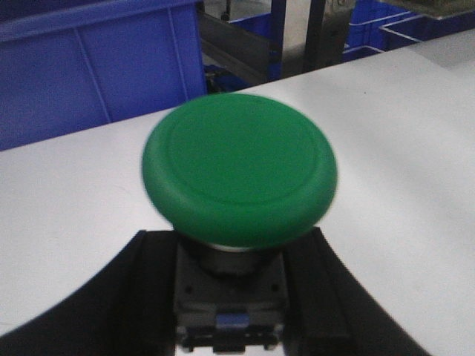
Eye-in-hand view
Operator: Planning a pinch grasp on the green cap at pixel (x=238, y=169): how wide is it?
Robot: The green cap at pixel (x=238, y=169) has a width of 4.1 centimetres.
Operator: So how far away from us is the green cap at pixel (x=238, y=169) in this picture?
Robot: The camera sees the green cap at pixel (x=238, y=169) at a depth of 7.5 centimetres.
